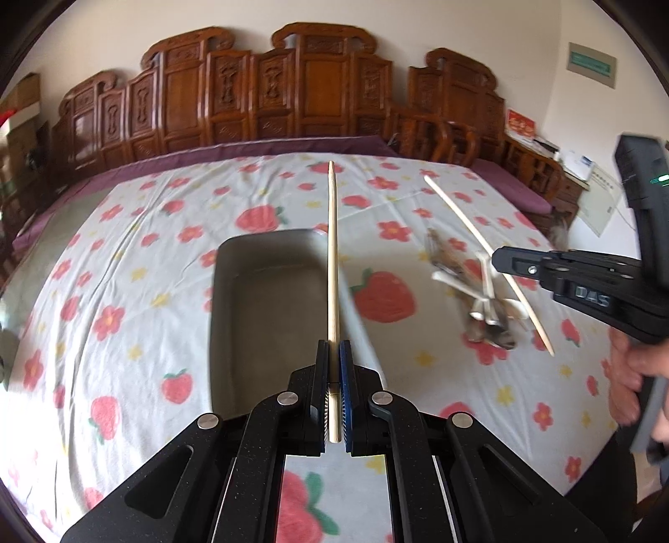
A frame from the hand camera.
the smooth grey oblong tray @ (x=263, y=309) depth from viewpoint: 10.6 in
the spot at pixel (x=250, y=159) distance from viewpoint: 22.6 in
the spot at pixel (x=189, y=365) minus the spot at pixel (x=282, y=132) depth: -33.9 in
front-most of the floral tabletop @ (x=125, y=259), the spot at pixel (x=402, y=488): The spot at pixel (x=402, y=488)
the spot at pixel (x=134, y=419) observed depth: 6.4 in
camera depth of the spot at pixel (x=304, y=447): 2.4 in
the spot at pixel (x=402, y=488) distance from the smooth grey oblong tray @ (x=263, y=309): 9.7 in
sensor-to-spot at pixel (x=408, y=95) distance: 41.5 in
